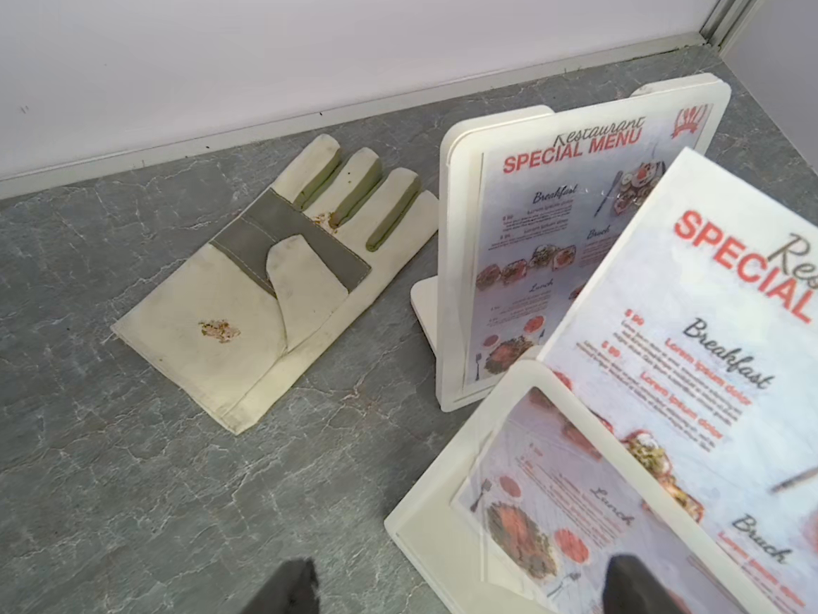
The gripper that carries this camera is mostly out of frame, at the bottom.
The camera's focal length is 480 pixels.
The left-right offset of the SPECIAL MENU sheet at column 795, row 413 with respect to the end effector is 9.6 cm right.
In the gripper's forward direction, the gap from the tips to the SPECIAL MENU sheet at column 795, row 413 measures 4.5 cm.
